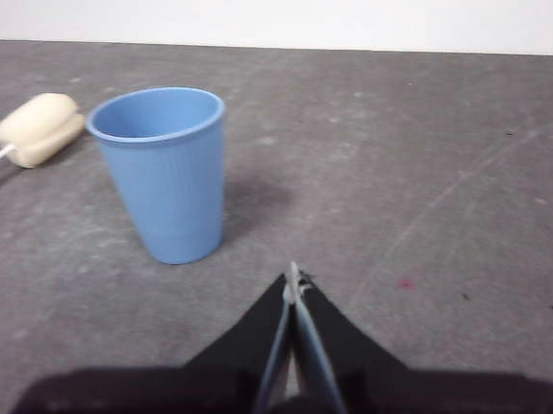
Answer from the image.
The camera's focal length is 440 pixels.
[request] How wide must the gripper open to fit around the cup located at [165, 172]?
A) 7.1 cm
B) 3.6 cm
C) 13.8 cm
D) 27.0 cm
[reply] A
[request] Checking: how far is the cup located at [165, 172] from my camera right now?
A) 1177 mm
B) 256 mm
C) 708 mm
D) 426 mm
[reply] B
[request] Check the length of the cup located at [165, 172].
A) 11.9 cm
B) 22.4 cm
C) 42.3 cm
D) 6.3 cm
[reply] A
